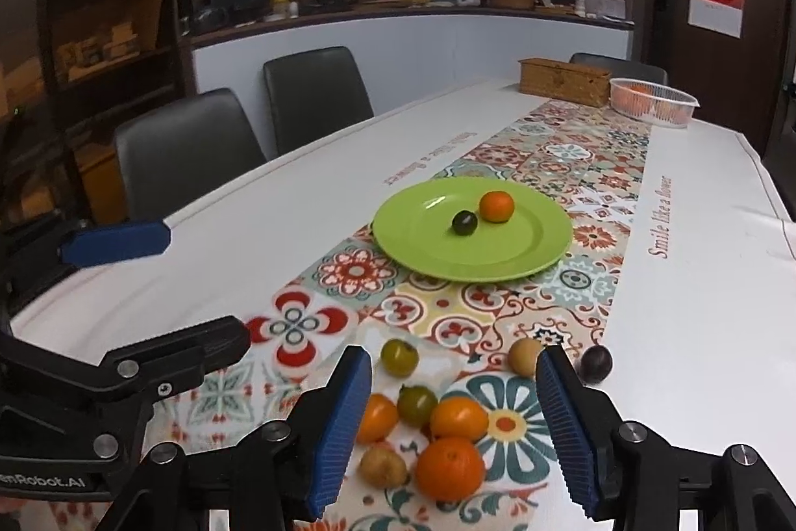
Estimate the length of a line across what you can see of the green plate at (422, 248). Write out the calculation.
Physical size ≈ 22.2 cm
Edges: (371, 229), (572, 229)
Size in the image = 572 − 371 = 201 px
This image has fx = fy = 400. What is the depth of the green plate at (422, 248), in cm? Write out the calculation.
Distance = focal length × physical size / size in the image = 400 × 22.2 / 201 = 44.2 cm
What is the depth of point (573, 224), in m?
0.482
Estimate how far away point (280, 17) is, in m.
1.318
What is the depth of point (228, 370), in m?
0.284
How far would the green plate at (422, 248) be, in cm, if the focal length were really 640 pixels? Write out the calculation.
Distance = focal length × physical size / size in the image = 640 × 22.2 / 201 = 70.7 cm
